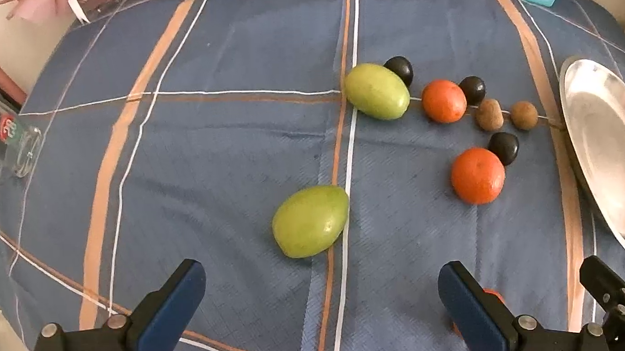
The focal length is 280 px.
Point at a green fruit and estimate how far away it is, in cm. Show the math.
Location: (310, 219)
Edge pixels: (275, 238), (348, 202)
Apparent span = sqrt((348 - 275)^2 + (238 - 202)^2) = 81 px
Real span ≈ 4.9 cm
Distance from the camera = focal length * real span / apparent span = 280 * 4.9 / 81 = 16.9 cm
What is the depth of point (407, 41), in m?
0.236
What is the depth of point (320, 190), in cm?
16.9
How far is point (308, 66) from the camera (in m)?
0.234
